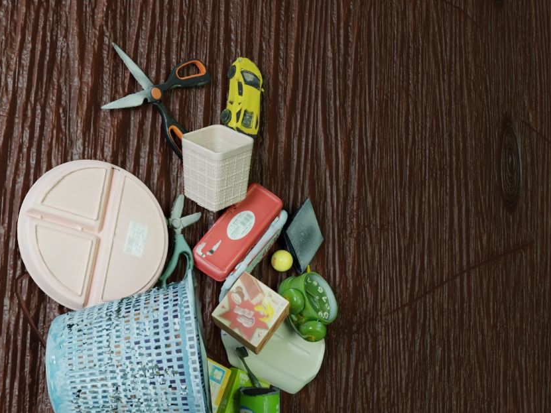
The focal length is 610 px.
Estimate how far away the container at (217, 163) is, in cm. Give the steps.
Edges: (217, 124), (217, 211)
Real size parallel to the image plane ≈ 14.2 cm
Size in pixels = 211 - 124 = 87 px
Depth = focal length * real size / size in pixels = 610 * 14.2 / 87 = 99.6 cm
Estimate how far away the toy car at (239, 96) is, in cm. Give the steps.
Edges: (249, 59), (238, 131)
Real size parallel to the image plane ≈ 13.1 cm
Size in pixels = sqrt((249 - 238)^2 + (131 - 59)^2) = 73 px
Depth = focal length * real size / size in pixels = 610 * 13.1 / 73 = 109.5 cm
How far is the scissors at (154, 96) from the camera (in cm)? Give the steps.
Edges: (111, 44), (210, 80)
Real size parallel to the image plane ≈ 17.1 cm
Size in pixels = sqrt((210 - 111)^2 + (80 - 44)^2) = 105 px
Depth = focal length * real size / size in pixels = 610 * 17.1 / 105 = 99.3 cm
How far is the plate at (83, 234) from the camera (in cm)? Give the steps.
Edges: (17, 234), (168, 234)
Real size parallel to the image plane ≈ 22.0 cm
Size in pixels = 168 - 17 = 151 px
Depth = focal length * real size / size in pixels = 610 * 22.0 / 151 = 88.9 cm
